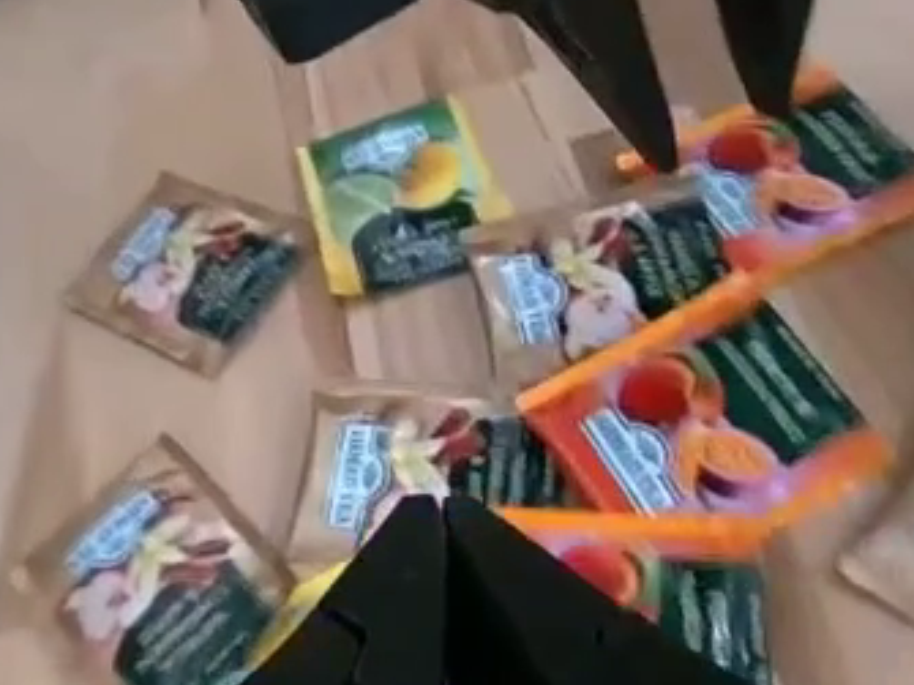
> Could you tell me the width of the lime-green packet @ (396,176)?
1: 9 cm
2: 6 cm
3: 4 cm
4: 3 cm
2: 6 cm
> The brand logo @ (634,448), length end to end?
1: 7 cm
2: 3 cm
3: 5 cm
2: 3 cm
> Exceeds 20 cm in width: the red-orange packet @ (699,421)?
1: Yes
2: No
2: No
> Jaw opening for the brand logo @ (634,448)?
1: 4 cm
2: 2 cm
2: 2 cm
